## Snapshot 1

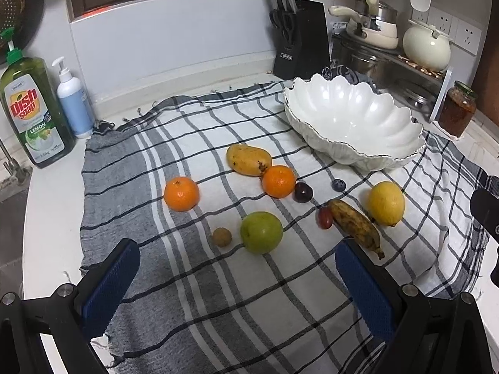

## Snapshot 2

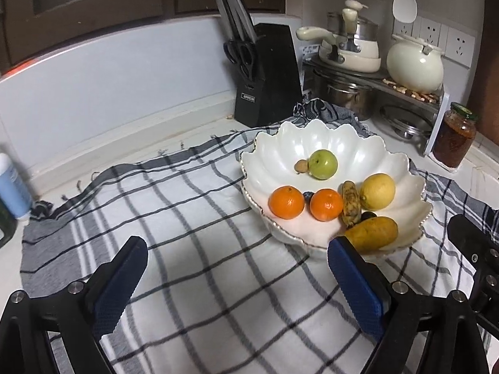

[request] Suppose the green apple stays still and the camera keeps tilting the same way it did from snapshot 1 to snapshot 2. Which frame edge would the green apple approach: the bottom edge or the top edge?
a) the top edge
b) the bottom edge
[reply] a)
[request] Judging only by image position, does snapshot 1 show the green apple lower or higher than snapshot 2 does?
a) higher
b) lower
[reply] b)
